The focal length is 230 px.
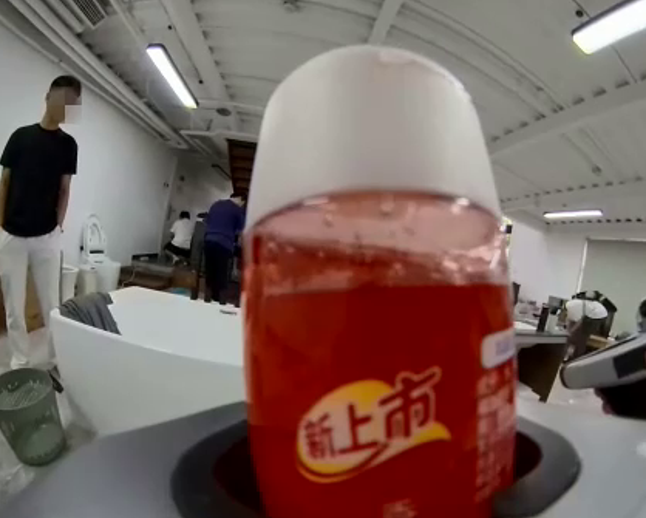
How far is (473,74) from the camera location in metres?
1.556

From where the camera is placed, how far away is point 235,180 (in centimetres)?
483.7

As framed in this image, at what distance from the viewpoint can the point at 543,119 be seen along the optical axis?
5.130 ft

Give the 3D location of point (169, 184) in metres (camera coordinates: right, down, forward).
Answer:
(-3.159, -1.516, 4.471)

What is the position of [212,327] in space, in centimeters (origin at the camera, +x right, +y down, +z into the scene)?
(-57.6, 33.6, 115.7)

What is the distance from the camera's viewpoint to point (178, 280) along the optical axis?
364.0 cm

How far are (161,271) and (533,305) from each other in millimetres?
7977

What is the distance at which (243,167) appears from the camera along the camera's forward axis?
179.51 inches

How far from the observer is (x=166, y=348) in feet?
2.488

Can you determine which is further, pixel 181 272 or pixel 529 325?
pixel 181 272

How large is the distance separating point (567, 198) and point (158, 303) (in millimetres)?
5704

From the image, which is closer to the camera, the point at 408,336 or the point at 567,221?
the point at 408,336

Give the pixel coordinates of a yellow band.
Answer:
(373, 432)

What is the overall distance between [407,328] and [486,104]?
293.1 centimetres

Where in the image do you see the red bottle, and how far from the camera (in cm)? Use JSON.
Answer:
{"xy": [379, 350], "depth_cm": 4.2}

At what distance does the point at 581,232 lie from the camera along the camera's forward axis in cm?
338.2

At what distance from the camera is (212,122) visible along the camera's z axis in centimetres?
365.1

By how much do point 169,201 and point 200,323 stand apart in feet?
15.050

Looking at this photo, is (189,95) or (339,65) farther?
(189,95)
